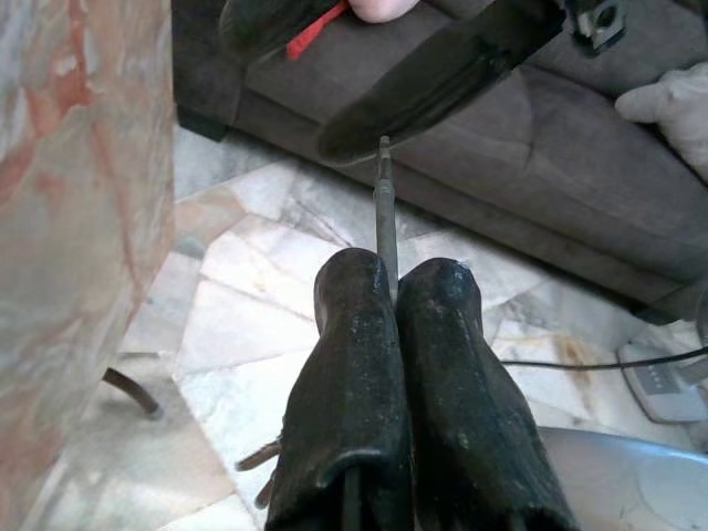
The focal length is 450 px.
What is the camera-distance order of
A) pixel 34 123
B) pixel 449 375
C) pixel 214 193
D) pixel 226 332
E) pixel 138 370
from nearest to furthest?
pixel 449 375 < pixel 34 123 < pixel 138 370 < pixel 226 332 < pixel 214 193

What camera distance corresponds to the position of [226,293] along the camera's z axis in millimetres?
948

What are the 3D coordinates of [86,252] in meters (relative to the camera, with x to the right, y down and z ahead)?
(-0.257, -0.014, 0.419)

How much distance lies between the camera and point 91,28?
0.32m

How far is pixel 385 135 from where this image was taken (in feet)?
0.46

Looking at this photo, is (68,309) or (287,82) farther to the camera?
(287,82)

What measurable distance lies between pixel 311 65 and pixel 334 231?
16.24 inches

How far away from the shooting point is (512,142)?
1018mm

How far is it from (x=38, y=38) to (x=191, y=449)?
2.181 ft

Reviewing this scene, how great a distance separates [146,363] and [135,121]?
51.1cm

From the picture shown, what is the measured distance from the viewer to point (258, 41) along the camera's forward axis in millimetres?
124

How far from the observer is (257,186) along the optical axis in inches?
46.07

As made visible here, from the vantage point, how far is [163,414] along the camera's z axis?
765 millimetres

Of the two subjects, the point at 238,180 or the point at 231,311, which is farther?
the point at 238,180

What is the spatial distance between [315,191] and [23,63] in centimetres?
98.9

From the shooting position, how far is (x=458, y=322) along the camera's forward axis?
75 millimetres

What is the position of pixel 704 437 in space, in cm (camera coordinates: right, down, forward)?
(102.9, 50.2, 130.0)

